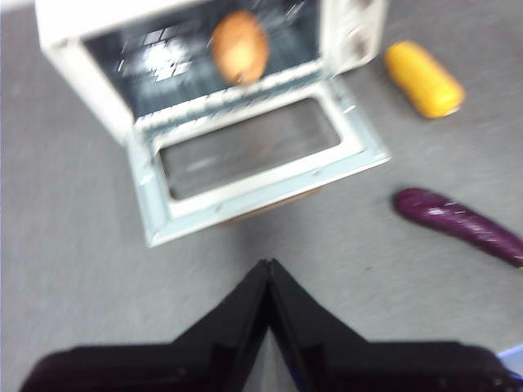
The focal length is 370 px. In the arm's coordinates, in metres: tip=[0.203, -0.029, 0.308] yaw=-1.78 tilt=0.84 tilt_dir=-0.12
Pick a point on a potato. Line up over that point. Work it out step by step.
Potato: at (240, 44)
Spot straight below the gripper: (298, 356)
Offset right in the picture ~ -0.046 m
Offset up in the picture ~ 0.310 m
Picture right, in the arm's axes = (cos(yaw), sin(yaw)) = (cos(-1.78), sin(-1.78)) = (-0.208, -0.978)
Picture up, in the arm's axes = (-sin(yaw), cos(yaw)) = (0.978, -0.208)
Move = offset right * picture right + offset up * picture up = -0.046 * (-0.208, -0.978) + 0.310 * (0.978, -0.208) = (0.313, -0.019) m
New position = tip + move = (0.203, -0.029) + (0.313, -0.019) = (0.516, -0.048) m
Length of the move = sqrt(0.313**2 + (-0.019)**2) = 0.314 m
Already lined up (within 0.02 m)? 0.314 >= 0.02, so no
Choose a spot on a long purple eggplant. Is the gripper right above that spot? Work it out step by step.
Long purple eggplant: at (422, 206)
Spot straight below the gripper: (298, 356)
Offset right in the picture ~ 0.146 m
Offset up in the picture ~ 0.151 m
Picture right, in the arm's axes = (cos(yaw), sin(yaw)) = (cos(-1.78), sin(-1.78)) = (-0.208, -0.978)
Picture up, in the arm's axes = (-sin(yaw), cos(yaw)) = (0.978, -0.208)
Move = offset right * picture right + offset up * picture up = 0.146 * (-0.208, -0.978) + 0.151 * (0.978, -0.208) = (0.117, -0.174) m
New position = tip + move = (0.203, -0.029) + (0.117, -0.174) = (0.320, -0.203) m
Length of the move = sqrt(0.117**2 + (-0.174)**2) = 0.210 m
Lined up (within 0.02 m)? 0.210 >= 0.02, so no
